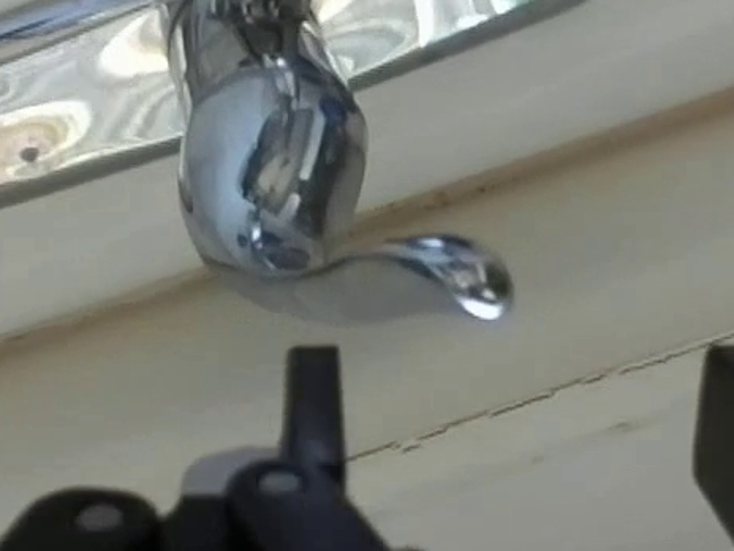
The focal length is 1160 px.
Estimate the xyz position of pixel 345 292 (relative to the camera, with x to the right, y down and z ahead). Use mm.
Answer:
(-4, 3, 216)

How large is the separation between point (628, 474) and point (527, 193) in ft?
0.364

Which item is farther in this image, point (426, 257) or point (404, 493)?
point (404, 493)

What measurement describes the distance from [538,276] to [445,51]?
7.8 cm

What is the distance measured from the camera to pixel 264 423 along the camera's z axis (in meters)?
0.361

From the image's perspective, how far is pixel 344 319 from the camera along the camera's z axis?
0.737ft

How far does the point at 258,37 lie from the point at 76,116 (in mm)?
82

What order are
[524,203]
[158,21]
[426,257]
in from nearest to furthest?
1. [426,257]
2. [158,21]
3. [524,203]

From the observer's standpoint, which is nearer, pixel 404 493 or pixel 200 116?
pixel 200 116

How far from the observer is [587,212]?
0.391 meters

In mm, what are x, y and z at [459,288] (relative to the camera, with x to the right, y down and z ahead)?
(15, 2, 185)

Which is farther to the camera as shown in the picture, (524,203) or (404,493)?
(524,203)

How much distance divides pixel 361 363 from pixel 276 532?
0.831 feet

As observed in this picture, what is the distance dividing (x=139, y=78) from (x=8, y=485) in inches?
5.29

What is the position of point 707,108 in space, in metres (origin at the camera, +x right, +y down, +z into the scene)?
(0.118, -0.058, 0.411)

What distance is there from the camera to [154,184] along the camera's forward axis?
37.5 centimetres

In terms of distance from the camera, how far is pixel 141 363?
0.386 meters

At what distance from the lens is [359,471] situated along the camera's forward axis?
353 mm

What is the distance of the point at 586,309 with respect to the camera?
0.364 meters

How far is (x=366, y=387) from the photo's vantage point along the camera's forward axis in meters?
0.363

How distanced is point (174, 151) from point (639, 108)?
0.159 m

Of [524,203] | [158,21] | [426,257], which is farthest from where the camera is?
[524,203]

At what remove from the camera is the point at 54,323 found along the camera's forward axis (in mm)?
398
